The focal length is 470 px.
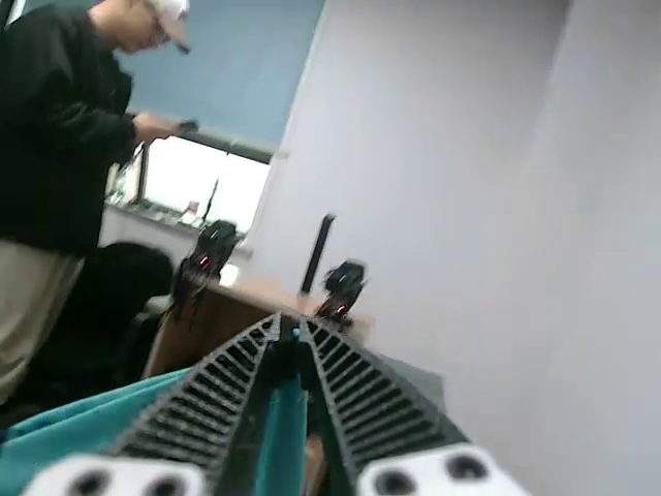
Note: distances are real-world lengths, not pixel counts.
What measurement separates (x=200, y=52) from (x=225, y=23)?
0.19 meters

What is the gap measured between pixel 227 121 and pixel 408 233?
108.1 centimetres

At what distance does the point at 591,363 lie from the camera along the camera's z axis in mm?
1185

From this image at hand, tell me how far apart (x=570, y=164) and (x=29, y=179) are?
1612mm

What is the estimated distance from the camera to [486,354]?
5.789 feet

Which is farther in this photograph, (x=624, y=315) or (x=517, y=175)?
(x=517, y=175)

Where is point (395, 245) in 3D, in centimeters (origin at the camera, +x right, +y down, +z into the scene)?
(32.8, 1.6, 218.8)

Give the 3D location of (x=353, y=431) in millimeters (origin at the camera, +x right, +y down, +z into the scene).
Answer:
(5, 35, 86)

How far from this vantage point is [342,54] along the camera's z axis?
227.5 centimetres

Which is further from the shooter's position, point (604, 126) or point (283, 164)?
point (283, 164)

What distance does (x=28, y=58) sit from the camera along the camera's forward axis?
94.9 cm

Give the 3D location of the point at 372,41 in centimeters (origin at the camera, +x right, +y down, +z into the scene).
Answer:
(22.7, -95.3, 224.4)

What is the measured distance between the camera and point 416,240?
7.102 feet

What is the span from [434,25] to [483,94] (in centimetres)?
40.6

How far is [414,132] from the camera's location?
2.17 metres

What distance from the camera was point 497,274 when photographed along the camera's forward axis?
75.07 inches

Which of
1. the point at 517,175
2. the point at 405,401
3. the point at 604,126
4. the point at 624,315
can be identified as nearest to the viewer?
the point at 405,401

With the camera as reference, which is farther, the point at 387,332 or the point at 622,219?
the point at 387,332

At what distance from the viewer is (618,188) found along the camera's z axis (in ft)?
4.37

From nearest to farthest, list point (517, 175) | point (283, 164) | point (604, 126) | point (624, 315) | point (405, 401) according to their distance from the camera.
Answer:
1. point (405, 401)
2. point (624, 315)
3. point (604, 126)
4. point (517, 175)
5. point (283, 164)

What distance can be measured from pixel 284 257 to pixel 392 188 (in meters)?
0.62

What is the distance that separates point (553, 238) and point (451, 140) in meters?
0.74

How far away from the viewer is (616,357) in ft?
3.63
